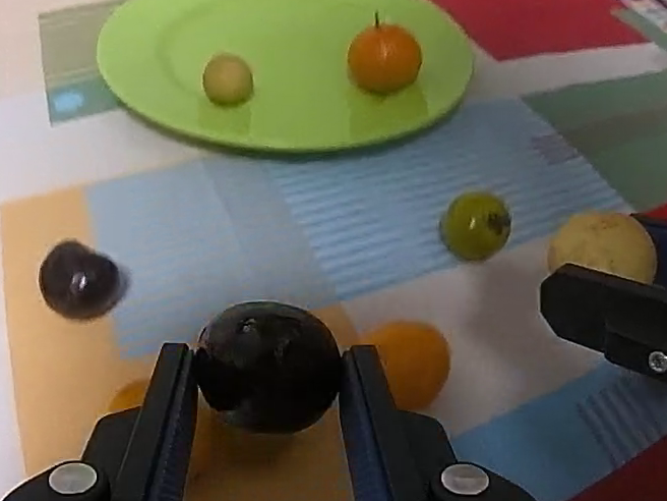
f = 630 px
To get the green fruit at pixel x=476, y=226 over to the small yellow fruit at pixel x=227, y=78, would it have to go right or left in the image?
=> left
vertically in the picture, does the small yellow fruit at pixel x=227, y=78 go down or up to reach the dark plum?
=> down
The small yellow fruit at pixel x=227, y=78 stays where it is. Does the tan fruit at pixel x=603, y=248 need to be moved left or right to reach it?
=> left
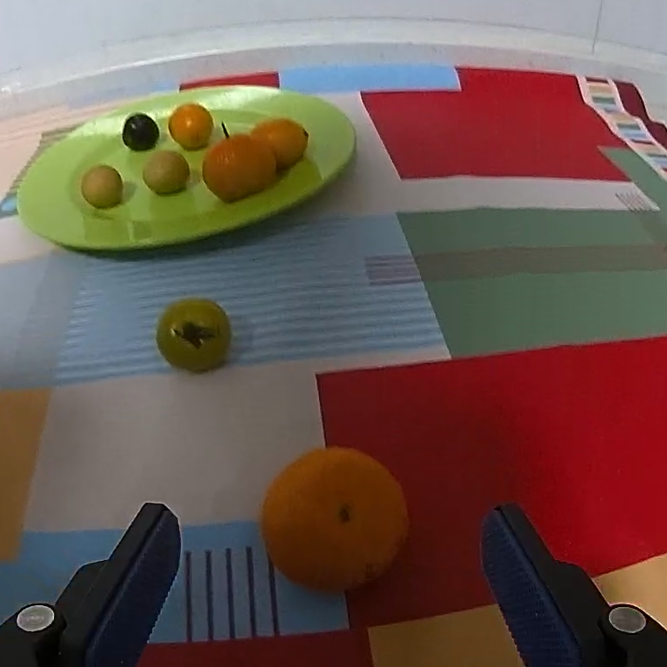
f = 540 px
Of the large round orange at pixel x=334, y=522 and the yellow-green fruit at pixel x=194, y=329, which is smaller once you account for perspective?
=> the yellow-green fruit
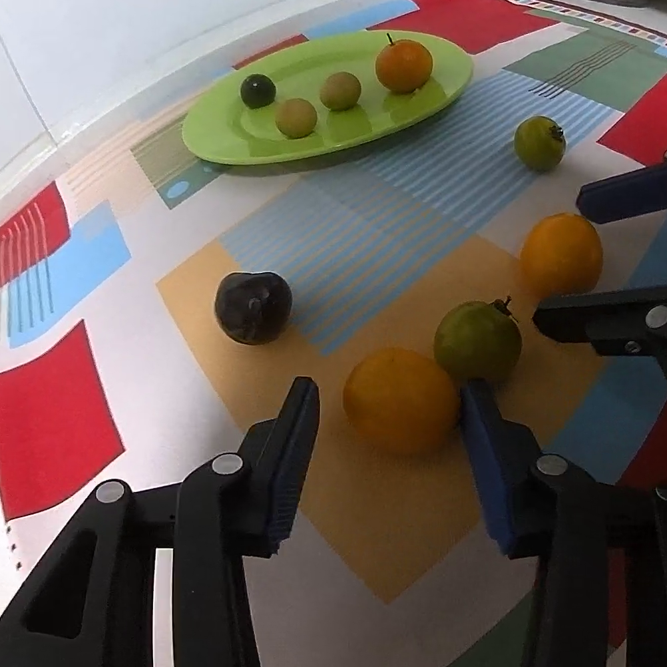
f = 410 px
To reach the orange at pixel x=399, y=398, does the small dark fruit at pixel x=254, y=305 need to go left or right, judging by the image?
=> right
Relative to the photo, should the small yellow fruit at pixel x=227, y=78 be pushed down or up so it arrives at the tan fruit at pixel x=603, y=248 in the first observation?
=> down
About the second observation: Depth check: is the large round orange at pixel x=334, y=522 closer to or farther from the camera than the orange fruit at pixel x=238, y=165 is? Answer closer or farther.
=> closer
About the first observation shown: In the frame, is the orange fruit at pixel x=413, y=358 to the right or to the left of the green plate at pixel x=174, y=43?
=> right
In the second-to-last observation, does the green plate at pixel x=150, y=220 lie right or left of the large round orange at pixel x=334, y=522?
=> left
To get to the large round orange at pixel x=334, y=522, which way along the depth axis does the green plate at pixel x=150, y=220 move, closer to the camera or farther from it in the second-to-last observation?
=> closer
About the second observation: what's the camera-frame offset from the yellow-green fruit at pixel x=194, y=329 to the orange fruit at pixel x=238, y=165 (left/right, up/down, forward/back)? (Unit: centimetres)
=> 0.2 cm right, then 9.1 cm up, then 6.9 cm forward
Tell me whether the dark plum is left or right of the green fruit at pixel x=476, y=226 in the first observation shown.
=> left
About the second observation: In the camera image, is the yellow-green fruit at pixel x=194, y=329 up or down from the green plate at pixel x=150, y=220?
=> down
